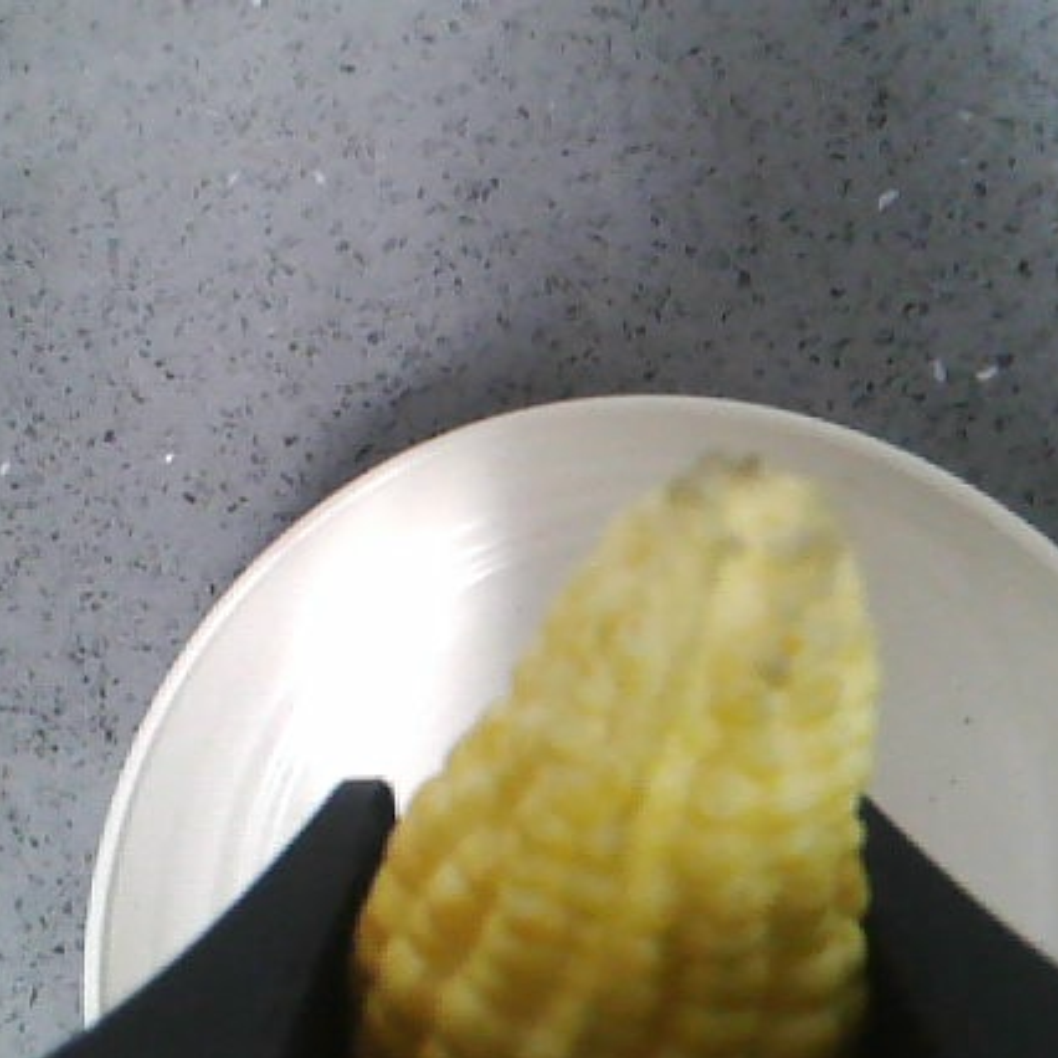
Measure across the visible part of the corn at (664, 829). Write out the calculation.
Physical size ≈ 3.4 cm
Opposite edges: (406, 819), (858, 838)
Size in the image = √((858 - 406)² + (838 - 819)²) = 452 px
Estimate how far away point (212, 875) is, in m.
0.232
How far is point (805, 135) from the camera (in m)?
0.239
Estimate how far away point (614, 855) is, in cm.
8.3
